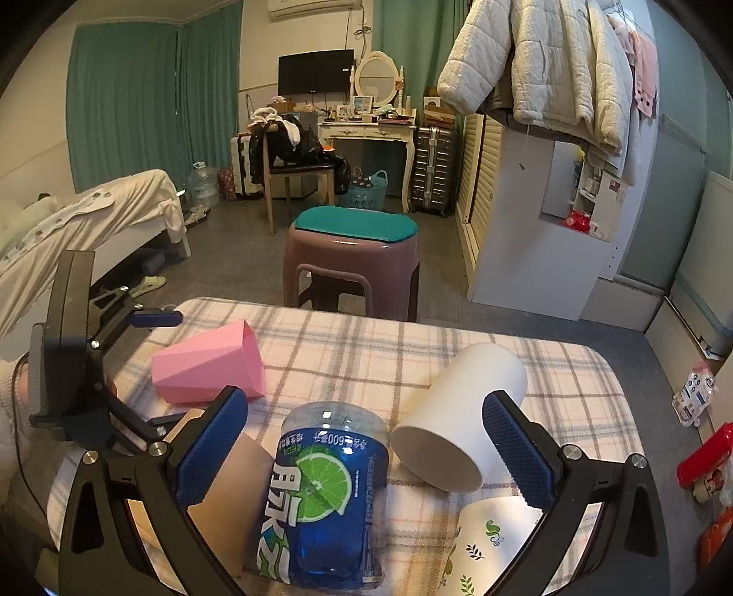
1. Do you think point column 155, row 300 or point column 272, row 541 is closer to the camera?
point column 272, row 541
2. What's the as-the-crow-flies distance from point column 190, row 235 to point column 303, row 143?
109.2 centimeters
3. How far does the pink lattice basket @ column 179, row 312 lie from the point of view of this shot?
I can't tell, because I don't see any pink lattice basket.
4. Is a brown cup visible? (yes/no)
yes
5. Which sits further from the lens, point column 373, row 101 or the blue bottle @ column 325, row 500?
point column 373, row 101
